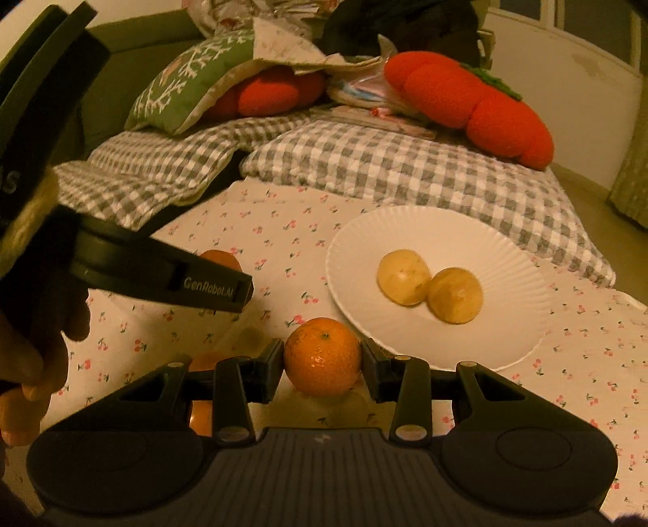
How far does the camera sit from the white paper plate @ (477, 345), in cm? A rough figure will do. 21 cm
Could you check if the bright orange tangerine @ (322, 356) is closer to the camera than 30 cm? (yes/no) yes
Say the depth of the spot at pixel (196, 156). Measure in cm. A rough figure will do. 42 cm
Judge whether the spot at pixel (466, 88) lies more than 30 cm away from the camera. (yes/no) yes
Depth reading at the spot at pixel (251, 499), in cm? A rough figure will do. 4 cm
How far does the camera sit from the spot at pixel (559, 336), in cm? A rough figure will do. 24 cm
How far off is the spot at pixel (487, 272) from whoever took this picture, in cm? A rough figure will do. 27 cm
